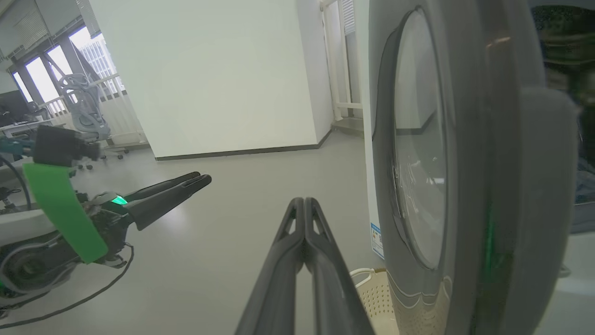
Query: Which is farther from the spot the photo was taken from, pixel [350, 179] or pixel [167, 303]? Return JSON.
Result: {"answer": "pixel [350, 179]"}
Query: Which is farther from the spot the photo was taken from, pixel [233, 266] or pixel [186, 305]? Return JSON.
Result: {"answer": "pixel [233, 266]"}
Query: Which is farther from the spot the photo was taken from, pixel [360, 208] or pixel [327, 183]? Return JSON.
Result: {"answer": "pixel [327, 183]"}
